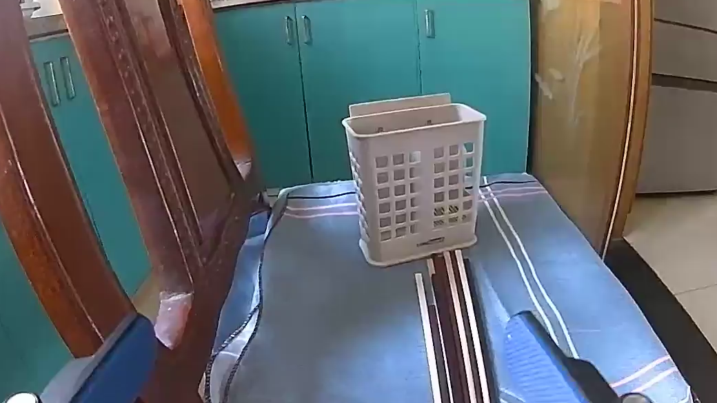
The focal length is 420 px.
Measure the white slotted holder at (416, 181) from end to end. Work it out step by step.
Real span: about 17.8 cm
Opposite edges: (411, 99), (433, 253)
Span in pixels = sqrt((433 - 411)^2 + (253 - 99)^2) = 156 px
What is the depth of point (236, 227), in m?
0.419
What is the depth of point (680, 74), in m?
1.155
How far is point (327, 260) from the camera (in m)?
0.474
